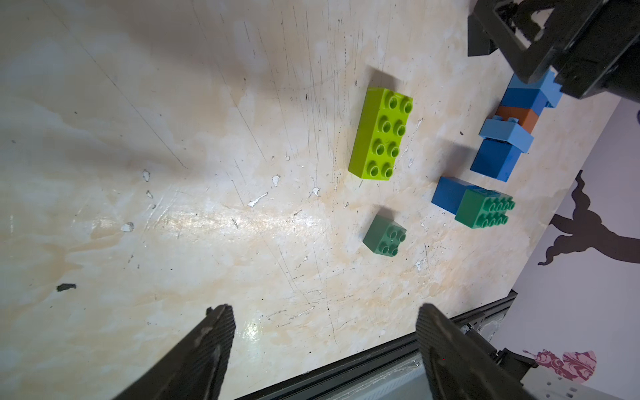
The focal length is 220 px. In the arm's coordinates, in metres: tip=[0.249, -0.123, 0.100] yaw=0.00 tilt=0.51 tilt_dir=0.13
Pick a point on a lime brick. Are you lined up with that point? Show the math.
Lime brick: at (381, 135)
Where the gripper would land: (264, 220)
Offset right in the image ≈ 0.090 m
Offset up in the image ≈ 0.054 m
Image right, in the arm's axes = (cos(yaw), sin(yaw)) = (cos(0.00), sin(0.00)) = (1.000, 0.000)
Image up, in the arm's axes = (-sin(yaw), cos(yaw)) = (0.000, 1.000)
Move = offset right × image right + offset up × image up = 0.090 × (1.000, 0.000) + 0.054 × (0.000, 1.000) = (0.090, 0.054) m
New position = tip + move = (0.249, -0.123) + (0.090, 0.054) = (0.339, -0.069) m
Distance to move = √(0.090² + 0.054²) = 0.105 m
Lined up (within 0.02 m)? 0.105 ≥ 0.02, so no
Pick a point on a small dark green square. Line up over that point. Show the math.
Small dark green square: at (384, 235)
Where the gripper would land: (264, 220)
Offset right in the image ≈ 0.109 m
Offset up in the image ≈ -0.038 m
Image right, in the arm's axes = (cos(yaw), sin(yaw)) = (cos(0.00), sin(0.00)) = (1.000, 0.000)
Image up, in the arm's axes = (-sin(yaw), cos(yaw)) = (0.000, 1.000)
Move = offset right × image right + offset up × image up = 0.109 × (1.000, 0.000) + (-0.038) × (0.000, 1.000) = (0.109, -0.038) m
New position = tip + move = (0.249, -0.123) + (0.109, -0.038) = (0.358, -0.161) m
Distance to move = √(0.109² + (-0.038)²) = 0.115 m
Lined up before moving (within 0.02 m)? 0.115 ≥ 0.02, so no
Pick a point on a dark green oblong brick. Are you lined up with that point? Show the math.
Dark green oblong brick: at (485, 207)
Where the gripper would land: (264, 220)
Offset right in the image ≈ 0.192 m
Offset up in the image ≈ -0.013 m (measured in the arm's xy plane; from this camera angle, the point appears above the landing spot)
Image right, in the arm's axes = (cos(yaw), sin(yaw)) = (cos(0.00), sin(0.00)) = (1.000, 0.000)
Image up, in the arm's axes = (-sin(yaw), cos(yaw)) = (0.000, 1.000)
Move = offset right × image right + offset up × image up = 0.192 × (1.000, 0.000) + (-0.013) × (0.000, 1.000) = (0.192, -0.013) m
New position = tip + move = (0.249, -0.123) + (0.192, -0.013) = (0.441, -0.136) m
Distance to move = √(0.192² + (-0.013)²) = 0.192 m
Lined up (within 0.02 m)? 0.192 ≥ 0.02, so no
